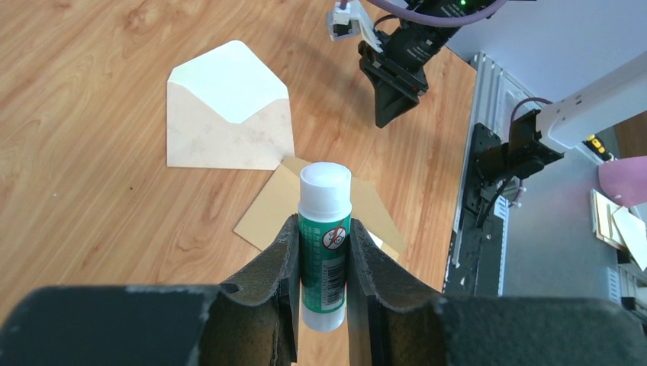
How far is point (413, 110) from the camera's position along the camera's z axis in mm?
601

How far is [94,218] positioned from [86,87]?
150mm

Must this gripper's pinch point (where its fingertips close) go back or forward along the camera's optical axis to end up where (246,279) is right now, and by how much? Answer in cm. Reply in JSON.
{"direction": "back", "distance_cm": 6.9}

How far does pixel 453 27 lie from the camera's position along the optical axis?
1.255ft

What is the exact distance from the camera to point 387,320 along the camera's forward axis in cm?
5.8

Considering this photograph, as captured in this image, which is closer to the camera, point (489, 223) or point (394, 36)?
point (394, 36)

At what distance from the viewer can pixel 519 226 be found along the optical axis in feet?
2.114

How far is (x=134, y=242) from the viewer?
0.342 meters

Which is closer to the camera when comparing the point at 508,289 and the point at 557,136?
the point at 557,136

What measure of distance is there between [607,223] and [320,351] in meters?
0.788

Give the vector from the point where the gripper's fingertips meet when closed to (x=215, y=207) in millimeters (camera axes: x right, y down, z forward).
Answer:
(-134, 8, 241)

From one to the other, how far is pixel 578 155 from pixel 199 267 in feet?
3.048

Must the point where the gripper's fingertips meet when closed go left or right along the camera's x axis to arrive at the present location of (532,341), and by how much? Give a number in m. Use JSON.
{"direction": "right", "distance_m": 0.021}

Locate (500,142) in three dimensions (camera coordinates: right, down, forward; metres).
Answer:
(0.355, -0.091, 0.682)

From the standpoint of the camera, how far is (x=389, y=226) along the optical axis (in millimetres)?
500

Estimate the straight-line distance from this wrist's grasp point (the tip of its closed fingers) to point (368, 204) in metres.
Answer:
0.350

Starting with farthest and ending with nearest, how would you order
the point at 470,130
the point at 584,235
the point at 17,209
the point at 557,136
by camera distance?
1. the point at 584,235
2. the point at 470,130
3. the point at 557,136
4. the point at 17,209

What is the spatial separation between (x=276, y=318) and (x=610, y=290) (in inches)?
36.88

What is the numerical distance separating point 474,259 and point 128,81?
57.2 centimetres

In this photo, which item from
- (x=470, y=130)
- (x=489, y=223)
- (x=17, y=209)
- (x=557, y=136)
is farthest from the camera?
(x=470, y=130)

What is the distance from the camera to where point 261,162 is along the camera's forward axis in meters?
0.434

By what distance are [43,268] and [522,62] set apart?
0.925 m

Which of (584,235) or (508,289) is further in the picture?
(584,235)

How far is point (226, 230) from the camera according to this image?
1.277 ft

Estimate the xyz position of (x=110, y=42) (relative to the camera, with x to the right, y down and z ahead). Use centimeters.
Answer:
(-26.1, -17.1, 38.8)

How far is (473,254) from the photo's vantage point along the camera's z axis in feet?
1.851

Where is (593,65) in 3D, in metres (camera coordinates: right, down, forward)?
(0.579, -0.266, 0.716)
